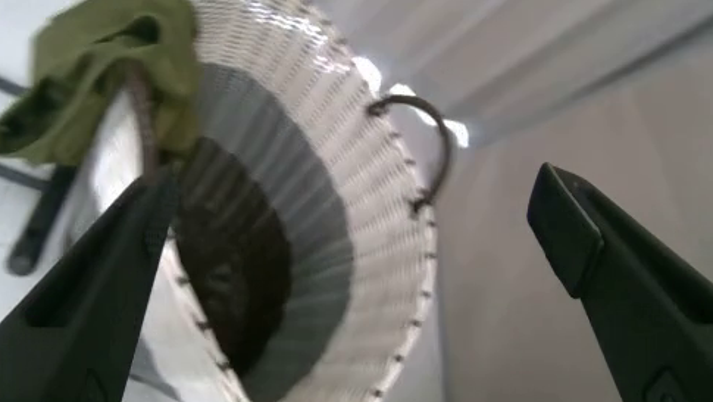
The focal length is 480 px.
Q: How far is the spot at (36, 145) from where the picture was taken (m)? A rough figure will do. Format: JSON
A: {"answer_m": 0.42}
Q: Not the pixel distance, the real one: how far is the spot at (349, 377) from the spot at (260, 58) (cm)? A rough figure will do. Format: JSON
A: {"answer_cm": 44}
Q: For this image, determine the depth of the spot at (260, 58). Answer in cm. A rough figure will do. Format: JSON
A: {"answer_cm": 67}
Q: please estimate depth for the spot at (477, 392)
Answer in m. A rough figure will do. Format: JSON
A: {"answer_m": 1.11}
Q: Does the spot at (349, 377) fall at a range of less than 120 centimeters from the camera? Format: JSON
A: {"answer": true}
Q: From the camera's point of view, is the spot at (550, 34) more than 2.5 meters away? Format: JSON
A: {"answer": false}
